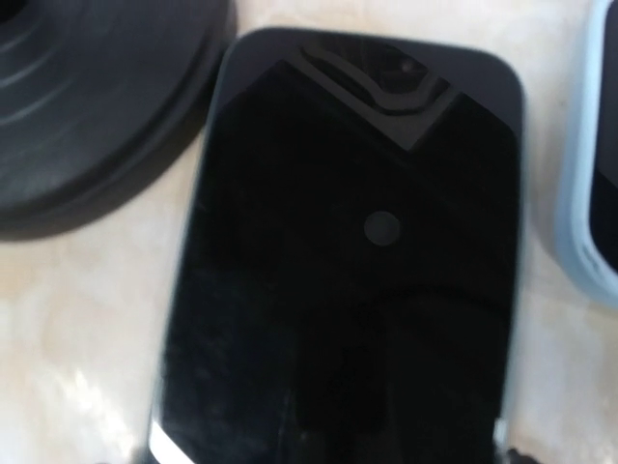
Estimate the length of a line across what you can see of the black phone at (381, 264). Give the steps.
Physical span ≈ 6.9 cm
Endpoints: (185, 239), (515, 281)
Span in the image = √((515 - 185)² + (281 - 239)²) = 333 px
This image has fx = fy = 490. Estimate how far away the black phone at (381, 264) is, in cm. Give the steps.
Depth = focal length × physical span / span in the image = 490 × 6.9 / 333 = 10.2 cm
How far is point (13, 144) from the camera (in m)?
0.100
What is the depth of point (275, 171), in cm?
10.4
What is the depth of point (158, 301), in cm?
10.7
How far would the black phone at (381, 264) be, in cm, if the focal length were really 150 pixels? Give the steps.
Depth = focal length × physical span / span in the image = 150 × 6.9 / 333 = 3.1 cm
